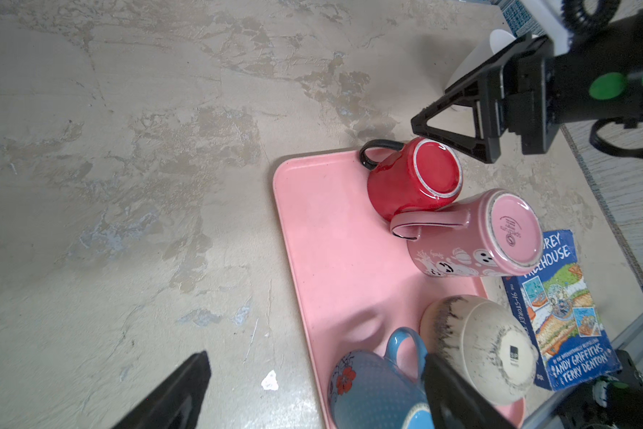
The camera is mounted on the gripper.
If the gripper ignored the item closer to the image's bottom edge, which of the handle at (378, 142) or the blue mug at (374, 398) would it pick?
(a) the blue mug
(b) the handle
b
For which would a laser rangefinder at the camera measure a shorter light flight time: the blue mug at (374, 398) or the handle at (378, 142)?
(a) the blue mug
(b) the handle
a
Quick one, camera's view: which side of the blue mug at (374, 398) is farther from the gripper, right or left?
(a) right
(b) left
a
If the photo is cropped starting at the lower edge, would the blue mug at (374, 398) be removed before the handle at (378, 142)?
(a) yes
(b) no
a
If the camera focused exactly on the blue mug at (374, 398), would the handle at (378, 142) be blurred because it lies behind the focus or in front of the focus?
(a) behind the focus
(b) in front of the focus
a
